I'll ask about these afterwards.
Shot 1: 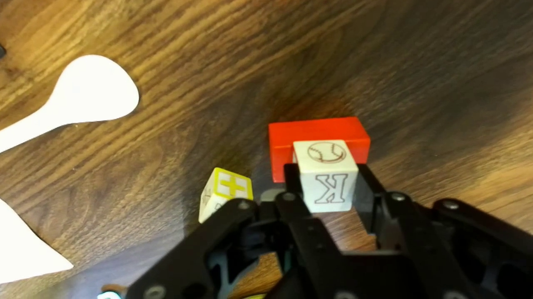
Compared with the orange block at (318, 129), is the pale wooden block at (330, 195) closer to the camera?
Yes

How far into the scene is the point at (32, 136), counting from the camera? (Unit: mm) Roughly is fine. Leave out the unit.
185

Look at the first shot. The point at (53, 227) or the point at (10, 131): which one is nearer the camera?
point at (10, 131)

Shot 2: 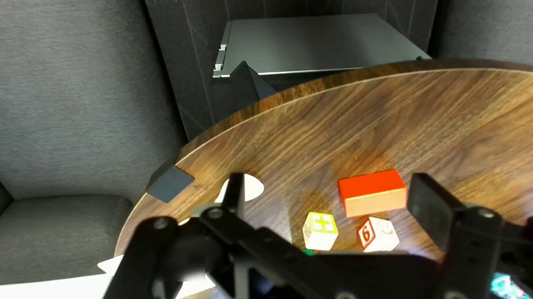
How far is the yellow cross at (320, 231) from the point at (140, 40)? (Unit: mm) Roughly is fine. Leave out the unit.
916

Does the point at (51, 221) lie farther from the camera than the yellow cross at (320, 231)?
Yes

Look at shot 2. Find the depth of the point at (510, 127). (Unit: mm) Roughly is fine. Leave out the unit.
288

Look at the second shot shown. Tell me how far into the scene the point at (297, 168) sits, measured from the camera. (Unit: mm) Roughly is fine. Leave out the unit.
309

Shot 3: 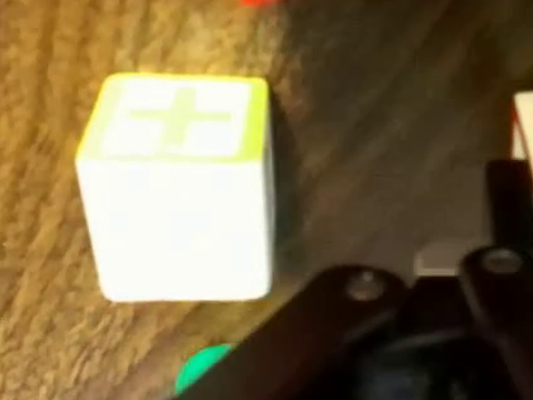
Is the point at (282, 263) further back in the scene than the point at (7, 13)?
Yes

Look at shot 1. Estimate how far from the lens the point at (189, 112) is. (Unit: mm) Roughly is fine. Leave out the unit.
195

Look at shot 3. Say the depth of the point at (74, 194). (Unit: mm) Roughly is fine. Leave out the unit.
198

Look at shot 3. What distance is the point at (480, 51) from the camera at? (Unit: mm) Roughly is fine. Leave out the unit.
170

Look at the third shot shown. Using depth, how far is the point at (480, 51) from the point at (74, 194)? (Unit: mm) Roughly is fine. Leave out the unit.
86

